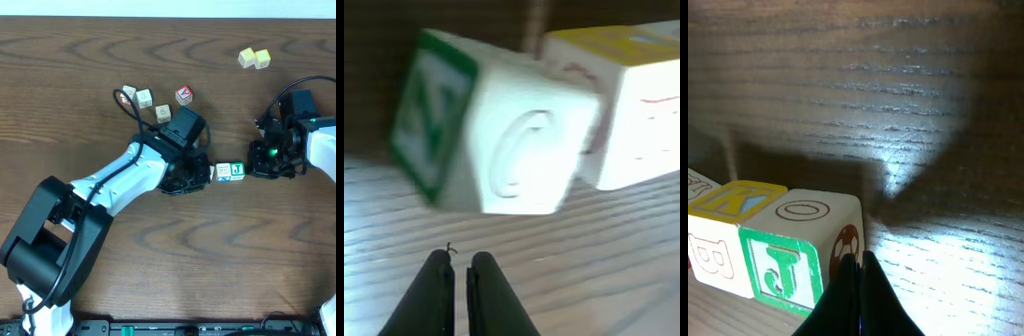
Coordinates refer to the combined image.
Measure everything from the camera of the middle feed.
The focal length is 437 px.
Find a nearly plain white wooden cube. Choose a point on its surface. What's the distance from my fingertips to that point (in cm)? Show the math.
Where the fingertips would meet: pixel (456, 274), depth ≈ 9.5 cm
Nearly plain white wooden cube: pixel (491, 139), depth ≈ 7.8 cm
Ahead = object depth - fingertip depth = 7.8 - 9.5 = -1.7 cm
Right of the fingertips ≈ 0.6 cm
Down from the fingertips ≈ -3.0 cm
Distance = √(ahead² + right² + down²) = √((-1.7)² + 0.6² + (-3.0)²) = 3.5 cm
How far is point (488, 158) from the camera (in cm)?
8.0
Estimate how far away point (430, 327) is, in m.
0.06
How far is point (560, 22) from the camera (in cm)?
11.4
